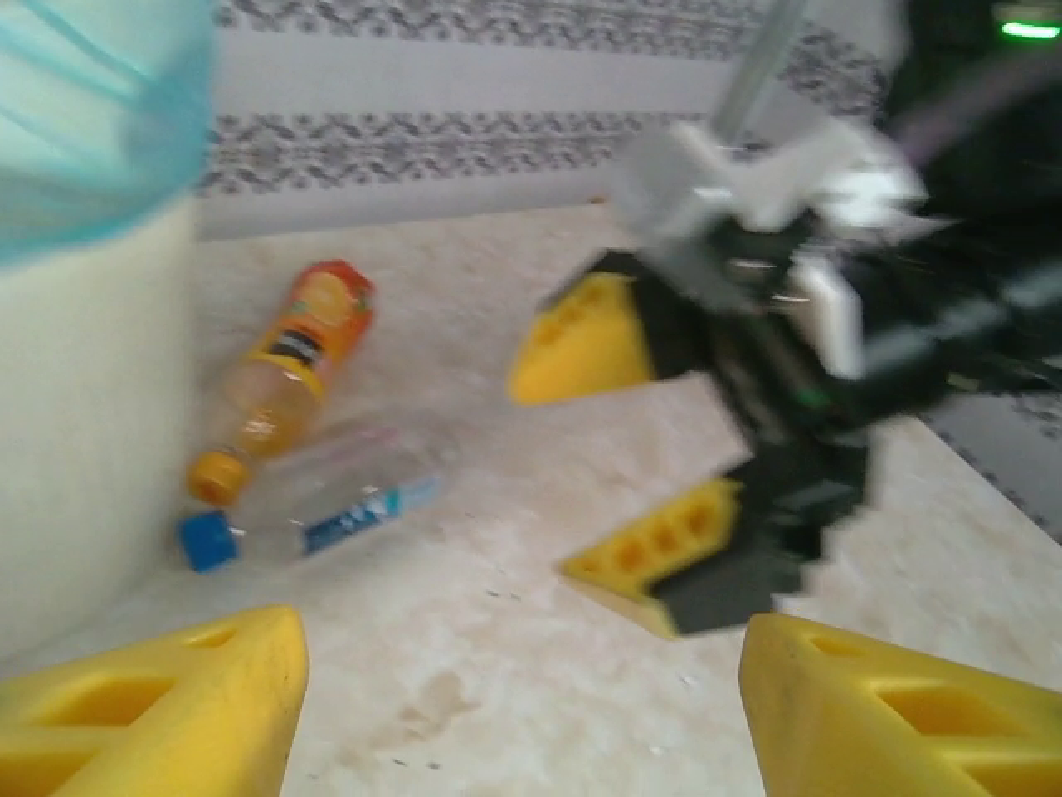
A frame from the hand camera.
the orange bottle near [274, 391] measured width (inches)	2.2
